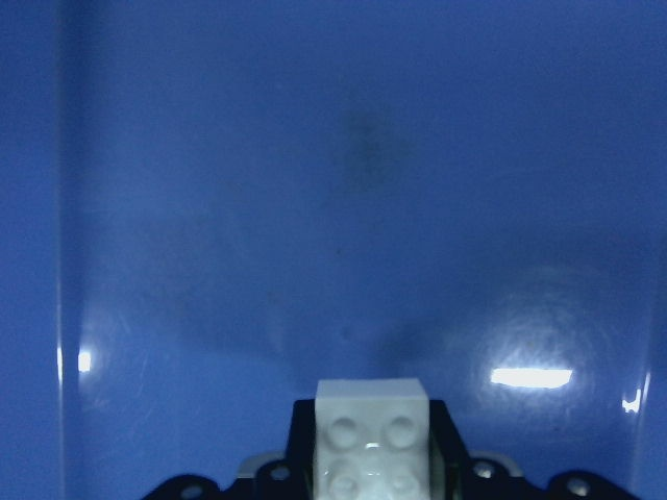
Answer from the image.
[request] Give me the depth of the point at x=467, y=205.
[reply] 16.4 centimeters
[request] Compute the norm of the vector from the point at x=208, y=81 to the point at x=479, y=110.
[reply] 9.2 centimeters
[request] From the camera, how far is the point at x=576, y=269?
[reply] 16.5 centimeters
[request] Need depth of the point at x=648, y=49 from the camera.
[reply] 15.6 centimeters
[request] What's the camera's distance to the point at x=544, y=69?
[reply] 15.8 centimeters
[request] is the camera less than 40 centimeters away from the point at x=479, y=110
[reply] yes
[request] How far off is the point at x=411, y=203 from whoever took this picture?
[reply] 16.5 centimeters
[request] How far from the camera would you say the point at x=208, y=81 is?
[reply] 16.3 centimeters
